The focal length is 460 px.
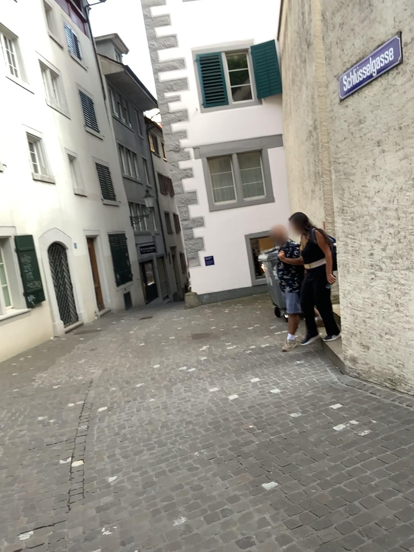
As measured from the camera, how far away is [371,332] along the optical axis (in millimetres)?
3918

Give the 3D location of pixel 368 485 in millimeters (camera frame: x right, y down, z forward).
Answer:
(869, 1150, 2461)

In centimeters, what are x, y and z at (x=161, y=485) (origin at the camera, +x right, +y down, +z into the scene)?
(-29, 143, 306)

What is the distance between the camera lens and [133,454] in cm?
369

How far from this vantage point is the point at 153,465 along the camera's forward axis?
134 inches

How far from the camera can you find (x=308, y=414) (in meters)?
3.70

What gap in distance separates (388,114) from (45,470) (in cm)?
388

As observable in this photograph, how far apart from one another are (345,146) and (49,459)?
12.3 ft

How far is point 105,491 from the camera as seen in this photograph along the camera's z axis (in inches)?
125

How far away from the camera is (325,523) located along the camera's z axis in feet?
7.27

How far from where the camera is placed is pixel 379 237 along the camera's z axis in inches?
145

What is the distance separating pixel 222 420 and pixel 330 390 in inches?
39.4

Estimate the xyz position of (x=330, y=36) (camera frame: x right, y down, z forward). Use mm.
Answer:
(1104, -2079, 4105)

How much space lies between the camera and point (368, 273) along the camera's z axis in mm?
3867

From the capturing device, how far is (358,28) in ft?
12.0

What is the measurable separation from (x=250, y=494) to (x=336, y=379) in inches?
76.7
